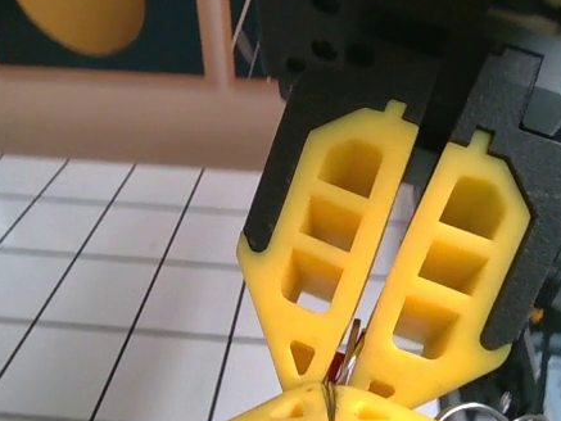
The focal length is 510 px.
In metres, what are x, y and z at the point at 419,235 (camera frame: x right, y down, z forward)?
(0.026, 0.005, 0.095)

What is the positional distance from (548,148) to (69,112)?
0.804 m

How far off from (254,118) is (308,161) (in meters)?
0.669

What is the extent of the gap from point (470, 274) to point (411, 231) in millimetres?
16

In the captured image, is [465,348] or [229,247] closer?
[465,348]

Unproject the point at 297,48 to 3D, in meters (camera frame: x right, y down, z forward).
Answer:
(0.004, -0.039, 0.124)

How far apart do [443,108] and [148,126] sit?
72.4 cm

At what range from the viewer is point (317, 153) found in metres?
0.101

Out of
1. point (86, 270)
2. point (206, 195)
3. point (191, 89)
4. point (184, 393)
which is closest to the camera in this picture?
point (184, 393)

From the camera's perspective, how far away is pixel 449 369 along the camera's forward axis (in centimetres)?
9.2

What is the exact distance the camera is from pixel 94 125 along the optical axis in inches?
31.46

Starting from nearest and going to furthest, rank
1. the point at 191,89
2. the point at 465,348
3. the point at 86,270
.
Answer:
1. the point at 465,348
2. the point at 86,270
3. the point at 191,89

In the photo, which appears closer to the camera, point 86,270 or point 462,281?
point 462,281

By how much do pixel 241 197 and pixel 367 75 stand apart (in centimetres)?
59.2

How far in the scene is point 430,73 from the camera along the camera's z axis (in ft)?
0.329

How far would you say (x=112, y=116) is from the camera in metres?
0.787

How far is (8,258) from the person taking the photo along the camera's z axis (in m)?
0.601

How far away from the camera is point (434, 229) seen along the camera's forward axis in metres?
0.094

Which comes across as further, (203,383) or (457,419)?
(203,383)

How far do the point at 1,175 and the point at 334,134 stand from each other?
754mm

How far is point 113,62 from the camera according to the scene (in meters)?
0.742

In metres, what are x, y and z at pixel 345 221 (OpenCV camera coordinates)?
(0.013, 0.002, 0.102)

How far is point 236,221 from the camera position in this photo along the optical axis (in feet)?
2.123
